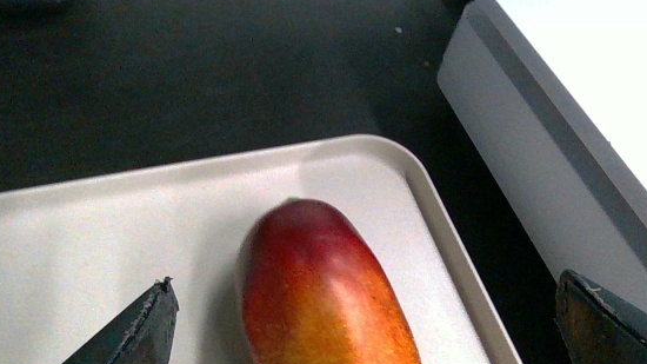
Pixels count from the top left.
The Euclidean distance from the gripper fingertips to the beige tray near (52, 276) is 18.3cm.
